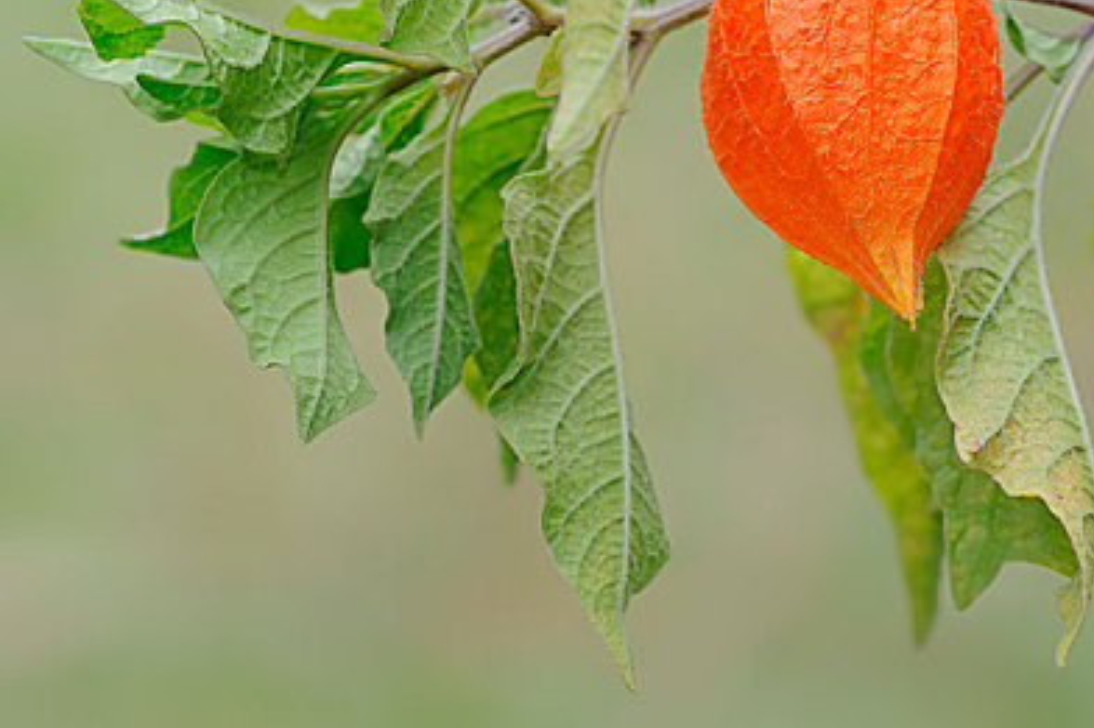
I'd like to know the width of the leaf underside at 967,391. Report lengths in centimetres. 2.9 cm
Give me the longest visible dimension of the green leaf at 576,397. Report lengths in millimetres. 68 mm
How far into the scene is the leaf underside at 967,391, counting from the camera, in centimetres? 32.7 cm
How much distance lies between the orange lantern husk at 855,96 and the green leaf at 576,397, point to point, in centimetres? 5.7 cm
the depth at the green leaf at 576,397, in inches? 13.0 in
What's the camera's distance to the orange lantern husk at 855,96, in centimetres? 30.7 cm
